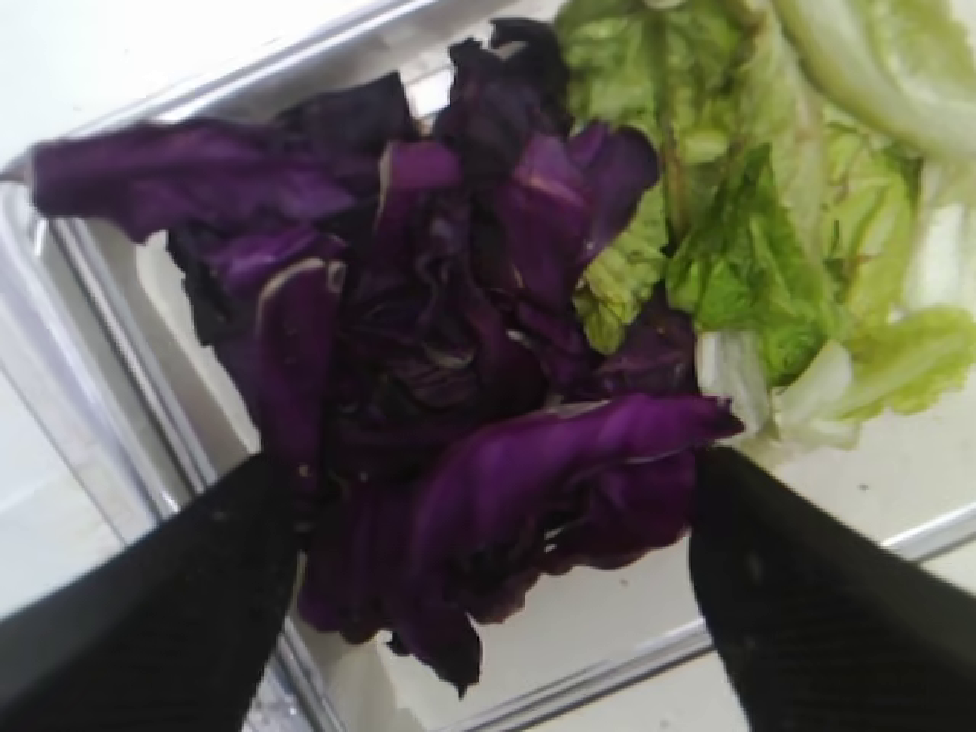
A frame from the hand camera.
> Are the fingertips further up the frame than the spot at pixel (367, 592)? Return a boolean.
True.
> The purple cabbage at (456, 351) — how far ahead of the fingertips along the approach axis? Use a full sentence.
The remaining forward travel before the fingers are even with the purple cabbage at (456, 351) is 4.9 cm.
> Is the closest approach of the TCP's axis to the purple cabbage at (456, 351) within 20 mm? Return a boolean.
True
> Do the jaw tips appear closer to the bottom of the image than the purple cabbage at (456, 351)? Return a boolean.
True.
